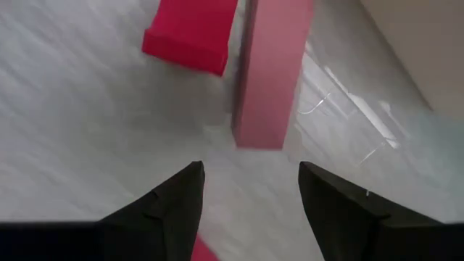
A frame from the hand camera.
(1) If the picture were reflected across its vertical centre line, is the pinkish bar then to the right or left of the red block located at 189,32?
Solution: left
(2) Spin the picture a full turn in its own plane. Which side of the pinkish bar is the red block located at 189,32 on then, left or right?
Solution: left
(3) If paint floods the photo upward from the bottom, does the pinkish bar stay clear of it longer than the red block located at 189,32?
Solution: no
